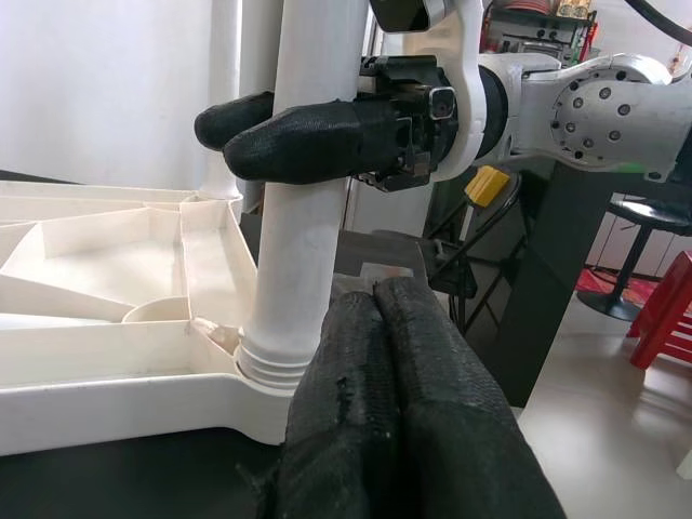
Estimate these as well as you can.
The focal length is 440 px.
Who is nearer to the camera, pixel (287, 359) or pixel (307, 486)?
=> The closer one is pixel (307, 486).
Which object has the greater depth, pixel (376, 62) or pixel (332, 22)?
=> Pixel (376, 62) is the more distant one.
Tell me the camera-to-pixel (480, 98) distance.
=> Maybe 0.200 metres.
